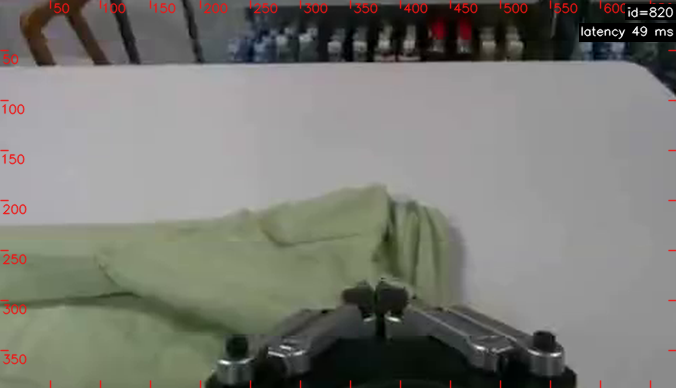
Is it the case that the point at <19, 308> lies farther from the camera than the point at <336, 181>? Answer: no
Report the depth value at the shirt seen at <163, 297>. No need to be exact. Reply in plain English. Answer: From the lens, the shirt seen at <163, 297> is about 29 centimetres away.
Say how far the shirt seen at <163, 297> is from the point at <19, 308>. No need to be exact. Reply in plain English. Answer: The shirt seen at <163, 297> and the point at <19, 308> are 10 centimetres apart.
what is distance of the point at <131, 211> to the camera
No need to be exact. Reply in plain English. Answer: From where the picture was taken, the point at <131, 211> is about 38 centimetres away.
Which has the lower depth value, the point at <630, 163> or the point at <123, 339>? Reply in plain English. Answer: Of the point at <630, 163> and the point at <123, 339>, nearest the camera position is the point at <123, 339>.
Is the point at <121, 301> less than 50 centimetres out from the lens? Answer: yes
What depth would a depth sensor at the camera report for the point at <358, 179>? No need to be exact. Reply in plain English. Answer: The estimated depth of the point at <358, 179> from the camera is 39 centimetres.
